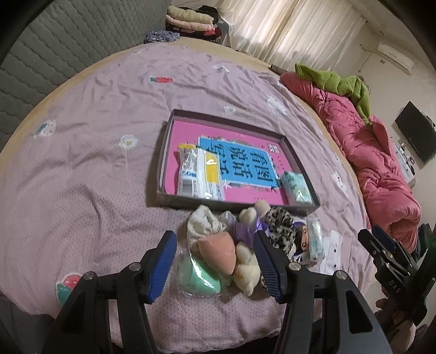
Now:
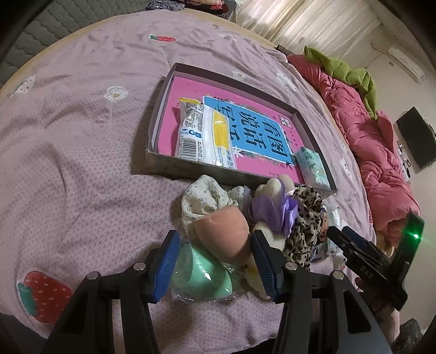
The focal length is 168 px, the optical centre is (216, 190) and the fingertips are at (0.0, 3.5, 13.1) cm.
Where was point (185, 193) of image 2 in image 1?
[189, 218]
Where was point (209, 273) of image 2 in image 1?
[205, 277]
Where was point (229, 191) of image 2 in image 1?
[219, 216]
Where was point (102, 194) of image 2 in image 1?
[127, 221]
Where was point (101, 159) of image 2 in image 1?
[125, 197]
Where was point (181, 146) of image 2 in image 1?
[181, 185]
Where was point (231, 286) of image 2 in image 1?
[220, 286]
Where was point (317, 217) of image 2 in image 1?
[288, 231]
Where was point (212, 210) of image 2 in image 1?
[209, 231]
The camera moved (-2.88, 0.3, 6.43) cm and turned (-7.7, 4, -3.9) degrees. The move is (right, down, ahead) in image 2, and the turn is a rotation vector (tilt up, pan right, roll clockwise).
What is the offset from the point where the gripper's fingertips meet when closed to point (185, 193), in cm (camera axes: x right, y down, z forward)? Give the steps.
Match in image 1: (189, 218)
Lens distortion: small
With the camera's turn undone = (189, 218) rotated by (7.7, -4, 3.9) degrees = (176, 193)
Parallax in x = 176 - 185 = -9 px, too small to triangulate
Depth by eye ≈ 14.6 cm
Right of the camera = (x - centre x) × depth / focal length = (185 - 216) × 14.6 / 168 = -2.7 cm
Down from the camera = (y - centre y) × depth / focal length = (193 - 190) × 14.6 / 168 = 0.3 cm
From the fingertips = (right, down, depth) - fingertips = (-2.7, 0.3, 14.6) - (0.0, 3.5, 13.1) = (-2.7, -3.2, 1.5) cm
Between the fingers? no
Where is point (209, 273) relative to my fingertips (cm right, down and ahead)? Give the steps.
Match in image 1: (205, 277)
Lens distortion: too large to triangulate
Depth by eye ≈ 11.3 cm
Right of the camera ≈ -0.5 cm
Down from the camera ≈ 6.1 cm
From the fingertips = (right, down, depth) - fingertips = (-0.5, 6.1, 11.3) - (0.0, 3.5, 13.1) = (-0.5, 2.6, -1.8) cm
Between the fingers? no
